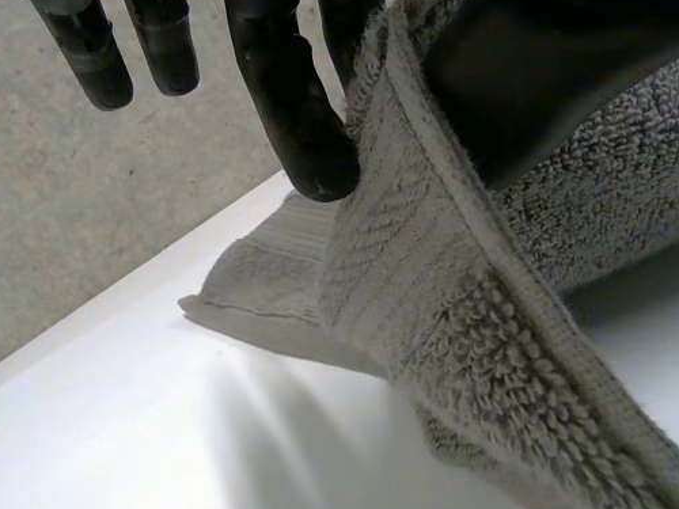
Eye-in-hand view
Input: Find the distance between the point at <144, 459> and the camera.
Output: Around 26.8cm.
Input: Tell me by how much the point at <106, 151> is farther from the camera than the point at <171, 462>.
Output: Around 37.1cm.
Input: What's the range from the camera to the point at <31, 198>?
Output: Around 60.3cm.
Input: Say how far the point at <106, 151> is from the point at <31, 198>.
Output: Around 9.9cm.
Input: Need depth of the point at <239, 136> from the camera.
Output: Around 68.6cm.
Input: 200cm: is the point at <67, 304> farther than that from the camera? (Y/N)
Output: N.
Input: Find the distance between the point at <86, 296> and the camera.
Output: Around 64.5cm.
